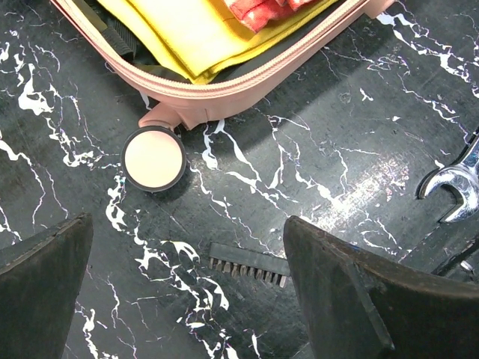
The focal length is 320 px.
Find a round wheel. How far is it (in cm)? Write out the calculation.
Location: (154, 156)
Opposite edges: (143, 126), (163, 189)
Size in pixels = √((163 − 143)² + (189 − 126)²) = 66 px
Real size ≈ 5.3 cm
Depth = focal length × real size / size in pixels = 320 × 5.3 / 66 = 25.7 cm
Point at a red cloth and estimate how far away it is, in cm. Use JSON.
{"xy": [257, 18], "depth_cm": 25.6}
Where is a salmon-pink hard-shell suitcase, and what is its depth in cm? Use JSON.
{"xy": [194, 105], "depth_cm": 21.7}
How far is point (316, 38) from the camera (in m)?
0.20
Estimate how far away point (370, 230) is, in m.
0.29
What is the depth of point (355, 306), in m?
0.09
